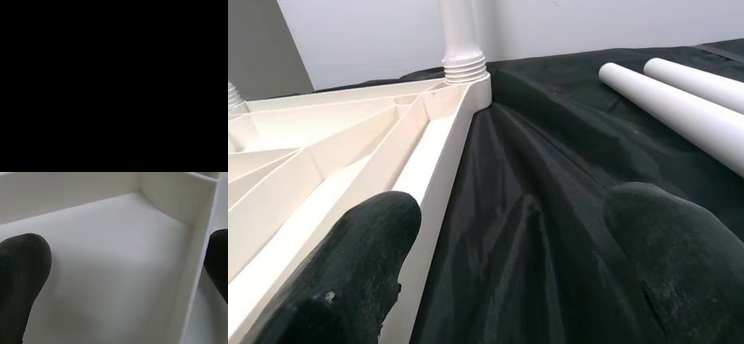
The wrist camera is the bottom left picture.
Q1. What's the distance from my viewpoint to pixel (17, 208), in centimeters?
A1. about 11.6 centimeters

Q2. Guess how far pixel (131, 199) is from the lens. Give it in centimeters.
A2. about 12.3 centimeters

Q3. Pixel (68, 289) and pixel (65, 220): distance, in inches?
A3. about 1.2 inches

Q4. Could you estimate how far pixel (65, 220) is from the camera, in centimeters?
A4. about 12.0 centimeters

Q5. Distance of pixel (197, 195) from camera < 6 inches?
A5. yep

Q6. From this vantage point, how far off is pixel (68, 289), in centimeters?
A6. about 11.0 centimeters

